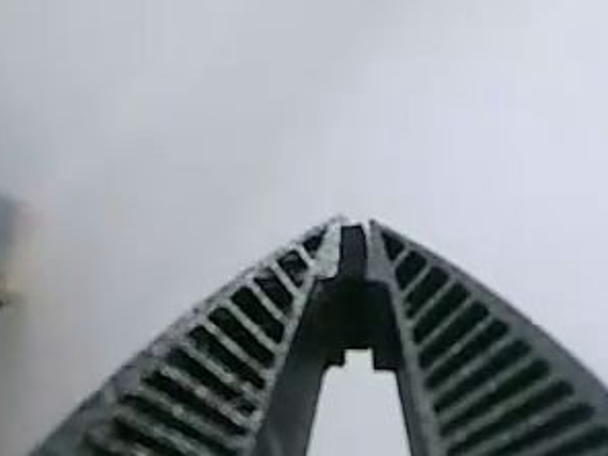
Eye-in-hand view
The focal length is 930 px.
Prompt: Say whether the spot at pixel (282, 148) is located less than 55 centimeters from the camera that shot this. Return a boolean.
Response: False

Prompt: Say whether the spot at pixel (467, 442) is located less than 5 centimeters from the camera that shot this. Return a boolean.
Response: False

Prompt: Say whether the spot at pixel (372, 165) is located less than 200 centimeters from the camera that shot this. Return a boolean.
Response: True

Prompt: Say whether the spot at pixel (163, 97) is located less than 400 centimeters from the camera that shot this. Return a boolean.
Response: True

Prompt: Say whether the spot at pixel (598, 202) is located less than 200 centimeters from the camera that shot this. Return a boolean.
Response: True

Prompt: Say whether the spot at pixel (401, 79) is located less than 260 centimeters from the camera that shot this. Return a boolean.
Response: True

